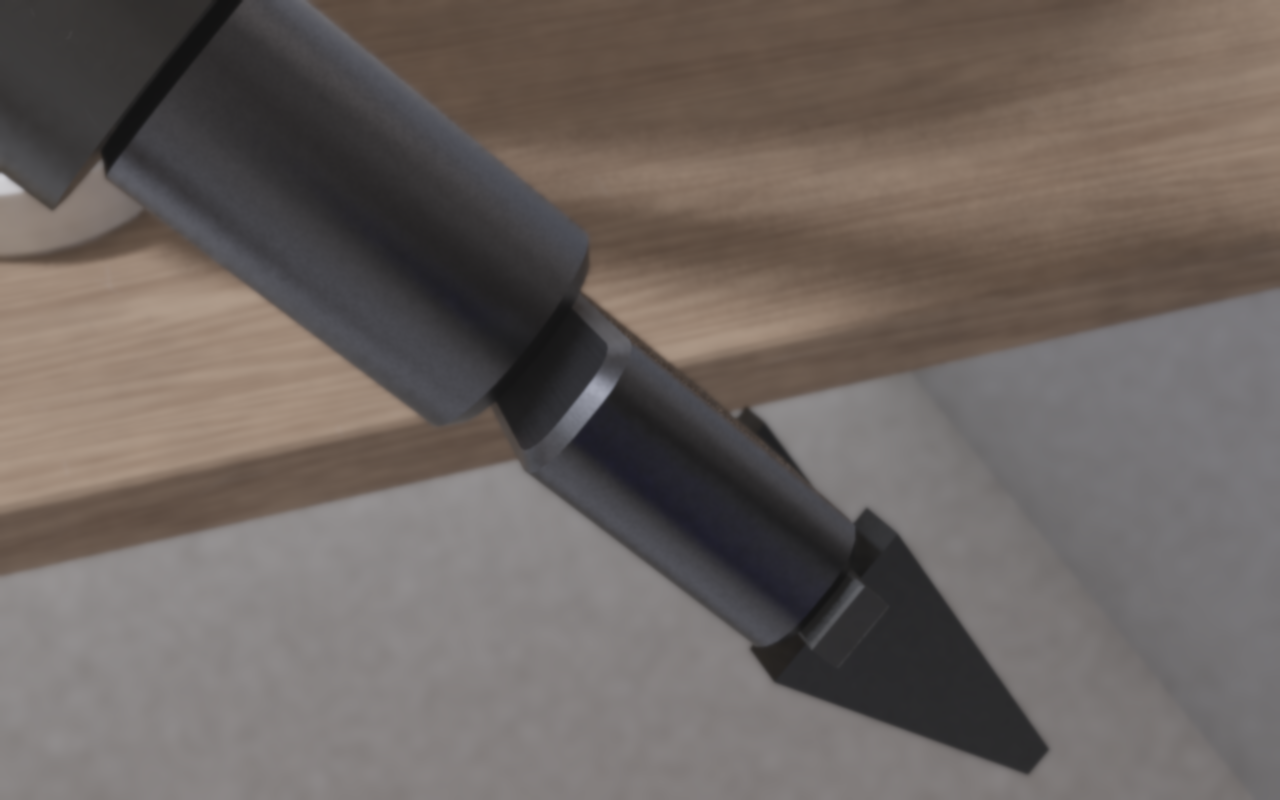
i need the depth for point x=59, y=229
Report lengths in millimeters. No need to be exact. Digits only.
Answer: 660
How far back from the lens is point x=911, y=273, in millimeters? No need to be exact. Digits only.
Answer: 641
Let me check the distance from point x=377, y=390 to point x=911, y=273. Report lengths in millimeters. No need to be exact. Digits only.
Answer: 210
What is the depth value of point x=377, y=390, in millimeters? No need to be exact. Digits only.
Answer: 588
